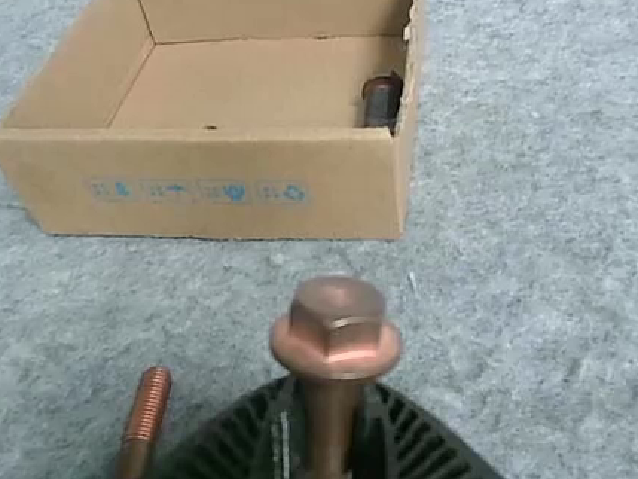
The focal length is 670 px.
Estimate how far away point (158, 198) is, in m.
0.255
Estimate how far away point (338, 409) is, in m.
0.115
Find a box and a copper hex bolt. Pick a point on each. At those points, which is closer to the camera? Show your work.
Box: pixel (195, 106), depth ≈ 32.9 cm
Copper hex bolt: pixel (338, 341), depth ≈ 10.9 cm
Depths: 10.9 < 32.9
Closer: copper hex bolt
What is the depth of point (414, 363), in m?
0.222
